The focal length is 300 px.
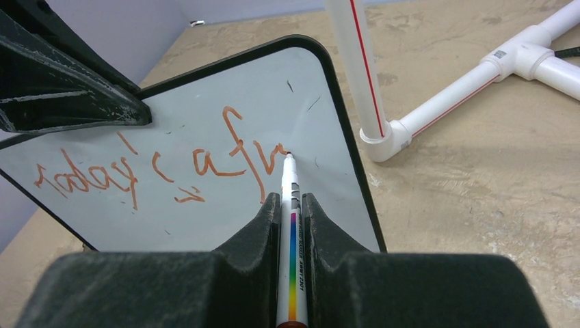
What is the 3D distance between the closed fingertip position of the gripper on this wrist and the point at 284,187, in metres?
0.019

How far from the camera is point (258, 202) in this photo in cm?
23.5

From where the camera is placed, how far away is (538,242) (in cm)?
24.8

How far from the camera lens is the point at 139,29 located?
710mm

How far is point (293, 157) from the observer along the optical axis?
20.3 centimetres

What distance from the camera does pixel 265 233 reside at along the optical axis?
10.6 cm

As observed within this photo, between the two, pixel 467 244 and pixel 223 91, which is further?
pixel 467 244

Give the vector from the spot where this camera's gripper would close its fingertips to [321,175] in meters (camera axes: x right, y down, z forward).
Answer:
(0.020, -0.021, 0.062)

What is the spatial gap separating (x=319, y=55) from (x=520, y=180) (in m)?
0.245

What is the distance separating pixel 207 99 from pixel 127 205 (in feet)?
0.466

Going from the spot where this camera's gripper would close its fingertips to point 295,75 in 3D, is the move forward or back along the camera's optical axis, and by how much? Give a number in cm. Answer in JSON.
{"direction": "forward", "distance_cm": 1.9}

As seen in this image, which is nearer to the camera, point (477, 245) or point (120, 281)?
point (120, 281)

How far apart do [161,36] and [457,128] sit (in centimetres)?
74.1

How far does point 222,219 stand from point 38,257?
0.452 m

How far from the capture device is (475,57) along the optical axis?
0.377 meters

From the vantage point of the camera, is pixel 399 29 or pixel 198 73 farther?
pixel 399 29

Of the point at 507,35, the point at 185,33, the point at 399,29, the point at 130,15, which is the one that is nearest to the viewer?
the point at 507,35

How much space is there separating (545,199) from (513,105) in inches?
4.48

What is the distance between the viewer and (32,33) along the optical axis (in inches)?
6.35

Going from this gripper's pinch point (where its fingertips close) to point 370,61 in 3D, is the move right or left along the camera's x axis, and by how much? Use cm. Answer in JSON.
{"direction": "right", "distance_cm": 6.1}

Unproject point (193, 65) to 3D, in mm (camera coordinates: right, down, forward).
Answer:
(-224, -227, 651)

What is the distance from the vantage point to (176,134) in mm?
204

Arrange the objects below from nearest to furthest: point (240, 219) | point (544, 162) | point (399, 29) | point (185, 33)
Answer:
point (240, 219), point (544, 162), point (399, 29), point (185, 33)

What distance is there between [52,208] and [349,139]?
285 mm

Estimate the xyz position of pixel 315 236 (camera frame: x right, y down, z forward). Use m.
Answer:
(0.007, 0.023, 0.100)

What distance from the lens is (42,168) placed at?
0.801 feet

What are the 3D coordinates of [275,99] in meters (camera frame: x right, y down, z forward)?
(-0.012, -0.041, 0.178)
